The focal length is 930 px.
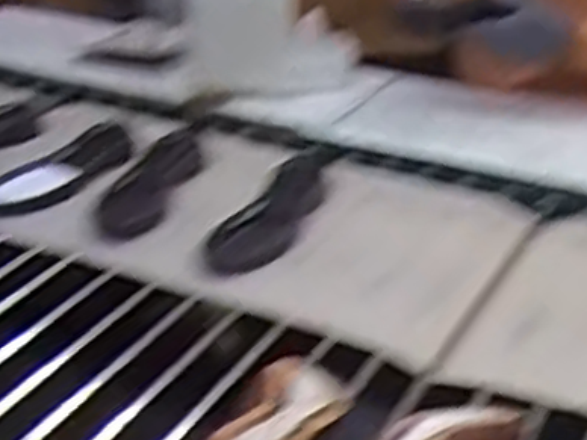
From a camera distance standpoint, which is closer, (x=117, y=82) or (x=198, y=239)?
(x=198, y=239)

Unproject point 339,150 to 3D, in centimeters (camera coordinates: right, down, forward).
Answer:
(6.8, -10.1, 137.2)

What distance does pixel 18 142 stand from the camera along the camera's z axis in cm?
146.8

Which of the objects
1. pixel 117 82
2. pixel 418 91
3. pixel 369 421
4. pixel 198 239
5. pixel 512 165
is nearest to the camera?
pixel 369 421

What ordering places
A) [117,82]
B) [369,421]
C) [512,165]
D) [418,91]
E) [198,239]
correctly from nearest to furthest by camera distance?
[369,421] → [198,239] → [512,165] → [418,91] → [117,82]

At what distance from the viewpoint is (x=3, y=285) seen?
112.1cm

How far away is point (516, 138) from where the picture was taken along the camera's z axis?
1350 mm

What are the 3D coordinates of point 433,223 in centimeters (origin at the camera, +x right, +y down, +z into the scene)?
(18.1, 0.4, 119.1)

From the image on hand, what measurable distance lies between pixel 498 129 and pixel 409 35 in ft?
0.708

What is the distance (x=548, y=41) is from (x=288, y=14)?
0.404 m

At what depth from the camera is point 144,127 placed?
145.6cm

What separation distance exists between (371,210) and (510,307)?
0.850ft

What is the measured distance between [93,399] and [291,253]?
0.314 meters

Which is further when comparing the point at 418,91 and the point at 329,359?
the point at 418,91

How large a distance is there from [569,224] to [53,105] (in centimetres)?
88.1

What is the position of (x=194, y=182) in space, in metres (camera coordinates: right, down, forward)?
(-0.135, -0.051, 1.283)

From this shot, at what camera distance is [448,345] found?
977mm

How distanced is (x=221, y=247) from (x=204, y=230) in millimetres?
53

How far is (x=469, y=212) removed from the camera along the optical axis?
1218 millimetres

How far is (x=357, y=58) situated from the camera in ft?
4.947

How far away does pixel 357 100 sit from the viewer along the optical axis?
1458 mm

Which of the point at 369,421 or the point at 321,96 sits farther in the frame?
the point at 321,96

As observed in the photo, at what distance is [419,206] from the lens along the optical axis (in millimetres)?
1228
